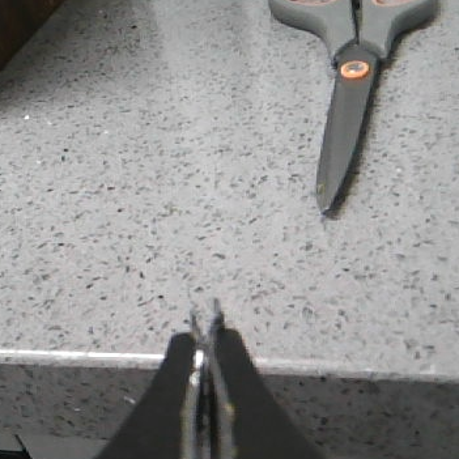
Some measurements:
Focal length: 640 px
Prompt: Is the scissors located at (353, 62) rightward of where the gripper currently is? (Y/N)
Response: Y.

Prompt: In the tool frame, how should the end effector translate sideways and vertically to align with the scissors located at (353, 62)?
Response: It's 63 mm to the right and 33 mm up.

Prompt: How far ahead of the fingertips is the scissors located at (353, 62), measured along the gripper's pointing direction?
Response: Estimated 168 mm.

